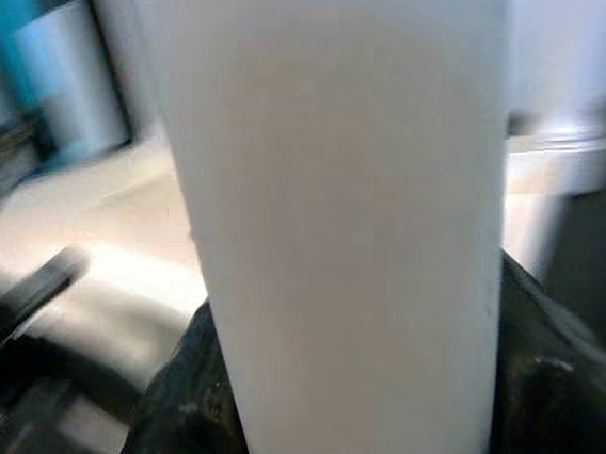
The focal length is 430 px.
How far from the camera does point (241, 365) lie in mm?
58

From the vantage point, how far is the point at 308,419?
5.7 centimetres

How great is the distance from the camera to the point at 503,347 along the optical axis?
2.28 inches

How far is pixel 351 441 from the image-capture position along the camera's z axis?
0.057 m

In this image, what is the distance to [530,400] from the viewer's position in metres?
0.056

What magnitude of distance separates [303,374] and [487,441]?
3.0 cm

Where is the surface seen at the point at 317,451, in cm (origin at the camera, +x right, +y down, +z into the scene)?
(0.2, 3.0, 5.8)

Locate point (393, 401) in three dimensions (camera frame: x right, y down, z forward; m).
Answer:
(0.011, 0.022, 0.055)

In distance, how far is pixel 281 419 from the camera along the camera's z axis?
0.189 feet

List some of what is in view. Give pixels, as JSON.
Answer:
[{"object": "leg", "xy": [338, 215]}]

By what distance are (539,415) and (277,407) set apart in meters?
0.034

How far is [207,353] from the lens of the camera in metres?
0.062

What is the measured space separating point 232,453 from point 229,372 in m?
0.010

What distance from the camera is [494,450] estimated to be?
0.061 m

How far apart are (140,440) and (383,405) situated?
0.104 feet
